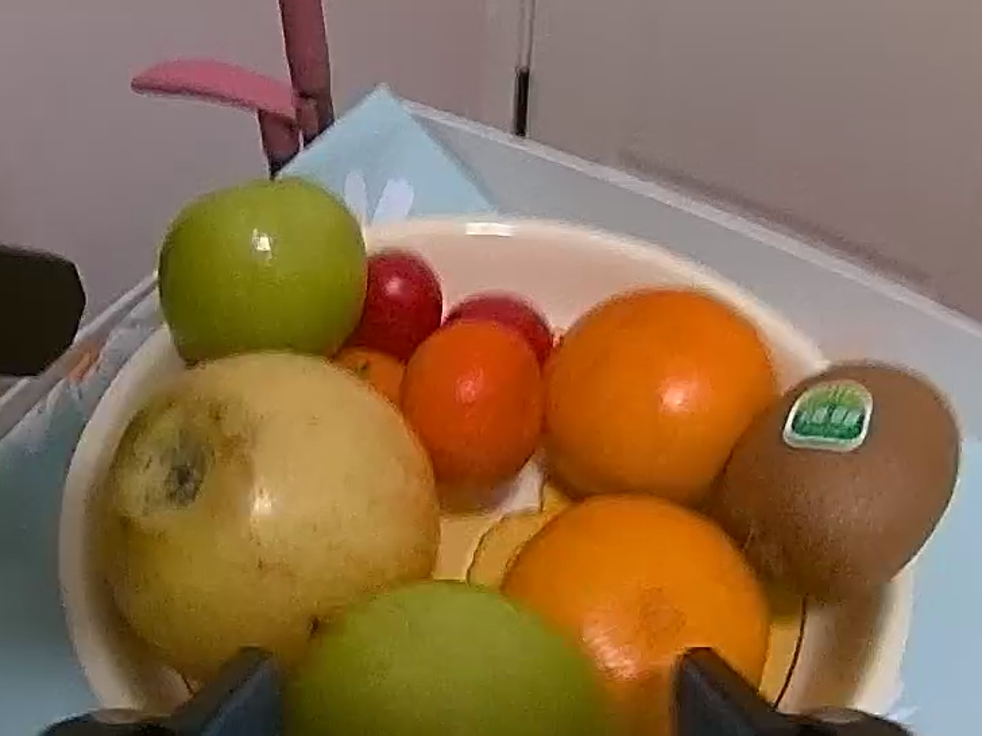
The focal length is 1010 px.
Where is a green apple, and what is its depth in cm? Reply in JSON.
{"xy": [263, 267], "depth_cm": 22.8}
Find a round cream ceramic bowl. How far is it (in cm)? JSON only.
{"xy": [841, 657], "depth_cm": 21.3}
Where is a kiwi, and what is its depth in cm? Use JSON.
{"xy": [841, 480], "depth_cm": 19.7}
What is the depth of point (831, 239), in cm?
124.7
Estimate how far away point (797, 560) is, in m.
0.201
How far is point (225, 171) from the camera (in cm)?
99.9
